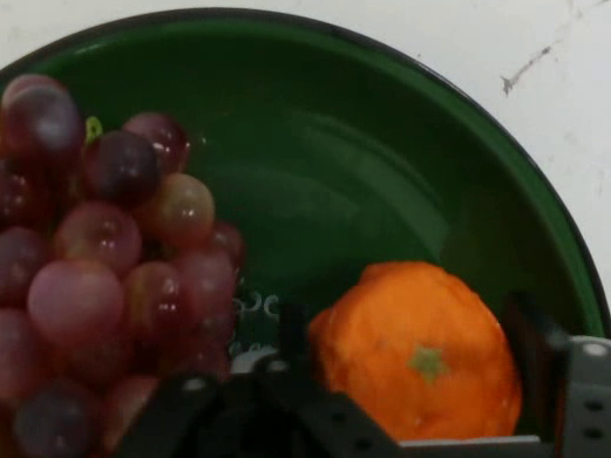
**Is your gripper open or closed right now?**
My gripper is open.

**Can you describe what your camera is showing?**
A dark green dish with a dark rim sits on a white surface, holding a bunch of reddish-purple grapes on the left and a bumpy orange citrus fruit on the right, with parts of my black gripper along the bottom edge.

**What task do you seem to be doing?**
I seem to be picking up the orange citrus fruit from the dish or placing it there.

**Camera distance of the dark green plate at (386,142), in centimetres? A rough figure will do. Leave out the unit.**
22

